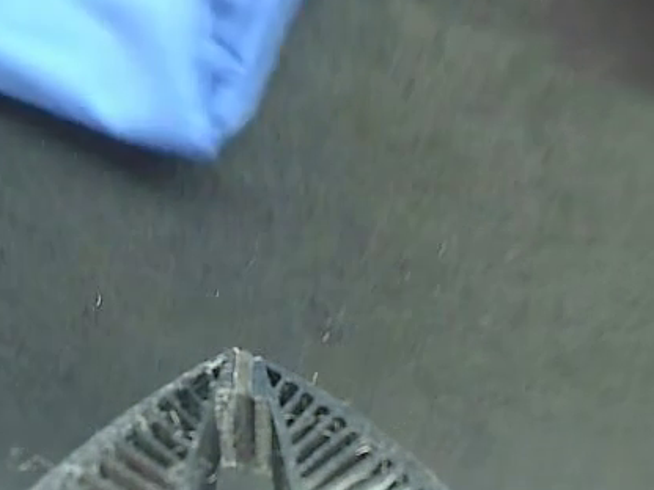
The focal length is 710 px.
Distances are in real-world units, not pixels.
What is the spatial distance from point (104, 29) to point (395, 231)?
12.3 centimetres

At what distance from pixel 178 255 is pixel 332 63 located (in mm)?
88

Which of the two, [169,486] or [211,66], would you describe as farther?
[211,66]

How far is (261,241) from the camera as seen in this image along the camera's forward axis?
0.842 feet

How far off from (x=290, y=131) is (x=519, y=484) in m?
0.16

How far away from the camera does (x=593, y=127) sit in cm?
27.6

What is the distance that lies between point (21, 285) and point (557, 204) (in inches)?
7.74

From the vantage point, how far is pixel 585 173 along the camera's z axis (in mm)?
276

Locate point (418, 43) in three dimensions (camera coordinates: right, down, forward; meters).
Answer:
(0.033, -0.073, 0.264)

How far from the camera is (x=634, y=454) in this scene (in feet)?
0.93

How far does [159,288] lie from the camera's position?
25.1 centimetres

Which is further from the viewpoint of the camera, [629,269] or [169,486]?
[629,269]

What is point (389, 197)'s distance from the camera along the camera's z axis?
0.865 ft

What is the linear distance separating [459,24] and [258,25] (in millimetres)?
74

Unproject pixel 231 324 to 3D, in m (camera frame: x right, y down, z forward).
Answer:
(-0.034, 0.029, 0.256)

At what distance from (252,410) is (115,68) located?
0.16 meters

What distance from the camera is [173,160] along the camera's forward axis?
0.25 metres

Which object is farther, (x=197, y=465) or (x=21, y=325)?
(x=21, y=325)

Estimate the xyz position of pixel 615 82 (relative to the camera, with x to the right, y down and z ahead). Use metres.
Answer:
(0.106, -0.060, 0.277)

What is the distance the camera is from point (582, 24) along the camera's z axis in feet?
0.90

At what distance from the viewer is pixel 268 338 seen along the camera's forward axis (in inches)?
10.16
